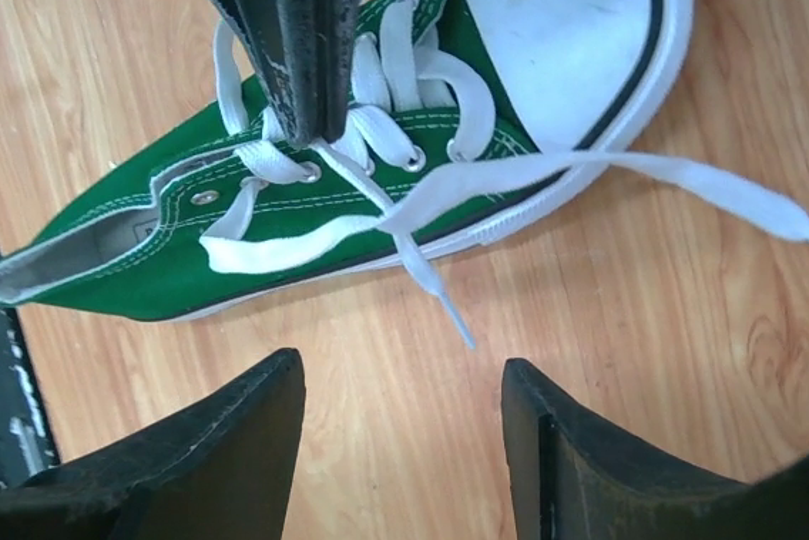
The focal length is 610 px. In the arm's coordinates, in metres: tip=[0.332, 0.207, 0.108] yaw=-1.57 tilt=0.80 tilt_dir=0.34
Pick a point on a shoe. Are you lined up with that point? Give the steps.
Shoe: at (254, 227)
Where the gripper would land if lowered straight down: (491, 309)
Offset right in the image ≈ -0.070 m
Offset up in the image ≈ 0.033 m
Image right, in the arm's axes = (cos(yaw), sin(yaw)) = (cos(-1.57), sin(-1.57)) = (0.001, -1.000)
Image up, in the arm's axes = (-sin(yaw), cos(yaw)) = (1.000, 0.001)
Move = offset right * image right + offset up * image up = -0.070 * (0.001, -1.000) + 0.033 * (1.000, 0.001) = (0.033, 0.070) m
Goal = tip + move = (0.332, 0.207) + (0.033, 0.070) = (0.365, 0.277) m
Length of the move = sqrt(0.033^2 + 0.070^2) = 0.077 m
Lined up (within 0.02 m)? 0.077 >= 0.02, so no
